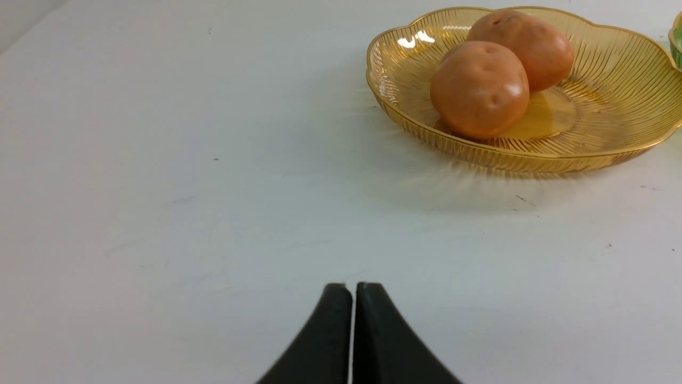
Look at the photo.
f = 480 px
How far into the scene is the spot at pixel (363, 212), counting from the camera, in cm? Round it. Around 33 cm
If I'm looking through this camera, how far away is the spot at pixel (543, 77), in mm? Around 372 mm
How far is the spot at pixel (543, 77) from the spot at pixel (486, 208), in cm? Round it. Around 12 cm
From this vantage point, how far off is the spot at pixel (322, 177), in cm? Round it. Around 36 cm
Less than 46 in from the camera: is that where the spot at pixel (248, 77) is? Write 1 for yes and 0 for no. 1
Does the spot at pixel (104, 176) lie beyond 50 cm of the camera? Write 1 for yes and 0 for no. 0
